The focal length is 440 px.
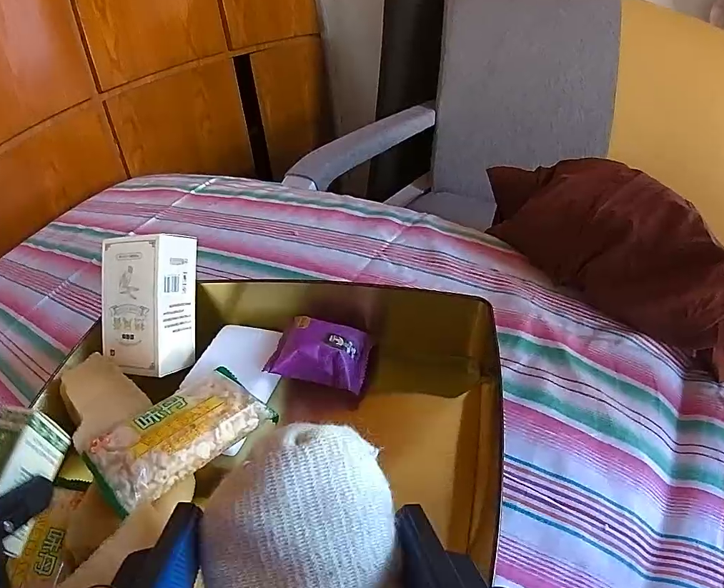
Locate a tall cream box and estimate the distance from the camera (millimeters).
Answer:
(150, 304), 275 millimeters

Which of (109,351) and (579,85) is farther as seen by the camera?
(579,85)

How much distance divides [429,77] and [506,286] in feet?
2.68

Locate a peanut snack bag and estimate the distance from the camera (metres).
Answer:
[171,439], 0.206 metres

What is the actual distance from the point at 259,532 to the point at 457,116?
99.7 centimetres

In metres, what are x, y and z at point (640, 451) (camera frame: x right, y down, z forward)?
(0.192, 0.090, 0.240)

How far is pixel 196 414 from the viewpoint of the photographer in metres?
0.22

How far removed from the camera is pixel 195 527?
0.307ft

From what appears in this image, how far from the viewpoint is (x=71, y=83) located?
2.231 feet

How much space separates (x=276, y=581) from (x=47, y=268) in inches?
24.17

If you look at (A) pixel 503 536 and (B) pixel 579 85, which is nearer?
(A) pixel 503 536

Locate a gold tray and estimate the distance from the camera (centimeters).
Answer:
(479, 411), 26.8 centimeters

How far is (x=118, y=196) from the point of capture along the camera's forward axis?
0.69 m

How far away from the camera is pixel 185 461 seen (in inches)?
7.93

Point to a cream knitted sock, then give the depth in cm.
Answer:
(299, 539), 8.7 cm

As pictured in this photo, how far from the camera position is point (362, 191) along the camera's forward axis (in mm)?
1266

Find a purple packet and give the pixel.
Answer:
[320, 354]

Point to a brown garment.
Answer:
[678, 261]

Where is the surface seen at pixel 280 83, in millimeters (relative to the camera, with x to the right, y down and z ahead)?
(-206, -625, 1164)

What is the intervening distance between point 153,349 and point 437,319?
195mm

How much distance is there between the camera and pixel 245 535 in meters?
0.09

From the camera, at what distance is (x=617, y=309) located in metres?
0.33

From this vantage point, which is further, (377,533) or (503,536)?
(503,536)
